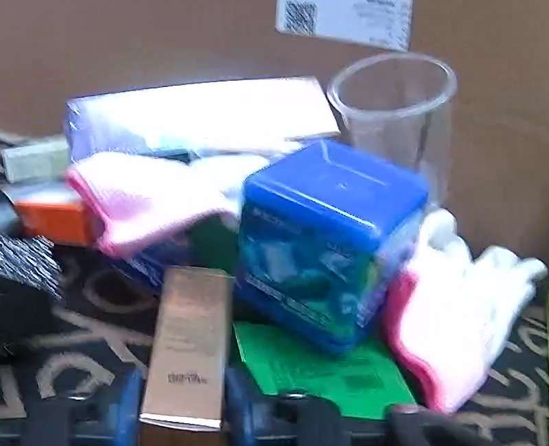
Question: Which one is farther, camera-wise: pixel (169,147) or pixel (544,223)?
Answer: pixel (544,223)

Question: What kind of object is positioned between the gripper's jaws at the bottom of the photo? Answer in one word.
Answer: Box

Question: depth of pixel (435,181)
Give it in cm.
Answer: 26.8 centimeters

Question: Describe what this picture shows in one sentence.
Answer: A robot gripper is at a small copper-coloured box in front of a cluttered pile that includes a blue-lidded container, pink and white gloves, a green flat item, a clear cup and other boxes, on a dark patterned cloth with brown cardboard behind.

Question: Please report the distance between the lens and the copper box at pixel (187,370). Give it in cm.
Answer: 15.4 centimeters

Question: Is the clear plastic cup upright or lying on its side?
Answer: Upright

